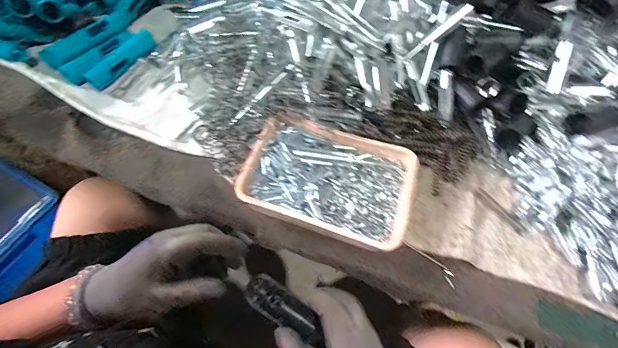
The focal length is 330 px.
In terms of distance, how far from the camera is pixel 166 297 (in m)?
0.304

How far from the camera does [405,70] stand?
48.4 cm

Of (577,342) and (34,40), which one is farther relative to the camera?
(34,40)

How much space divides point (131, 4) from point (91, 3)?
0.206 ft

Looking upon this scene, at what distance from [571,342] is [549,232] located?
127 millimetres

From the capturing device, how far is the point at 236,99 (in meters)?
0.464

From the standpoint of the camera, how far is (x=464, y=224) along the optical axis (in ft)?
1.392

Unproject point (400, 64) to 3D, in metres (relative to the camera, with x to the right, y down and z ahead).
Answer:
(0.131, -0.158, 0.478)

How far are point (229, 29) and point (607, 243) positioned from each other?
1.918ft

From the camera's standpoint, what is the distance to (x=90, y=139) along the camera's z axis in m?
0.464

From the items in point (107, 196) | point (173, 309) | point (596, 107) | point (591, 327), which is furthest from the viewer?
point (107, 196)

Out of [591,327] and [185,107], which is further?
[185,107]

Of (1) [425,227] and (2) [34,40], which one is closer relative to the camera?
(1) [425,227]

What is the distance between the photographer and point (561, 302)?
1.239 feet

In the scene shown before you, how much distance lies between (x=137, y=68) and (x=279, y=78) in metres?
0.235

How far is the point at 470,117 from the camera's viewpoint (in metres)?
0.486

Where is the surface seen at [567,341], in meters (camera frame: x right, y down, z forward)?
(0.306, 0.198, 0.393)

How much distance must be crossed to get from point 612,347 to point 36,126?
0.767 meters

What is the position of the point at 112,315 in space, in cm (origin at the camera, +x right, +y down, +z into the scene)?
(-18.3, 13.2, 31.1)

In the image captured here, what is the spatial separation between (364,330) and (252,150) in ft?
0.789

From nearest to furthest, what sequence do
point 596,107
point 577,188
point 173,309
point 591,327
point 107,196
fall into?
1. point 173,309
2. point 591,327
3. point 577,188
4. point 596,107
5. point 107,196

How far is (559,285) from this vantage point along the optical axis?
1.277ft

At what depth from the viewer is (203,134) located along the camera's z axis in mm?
463
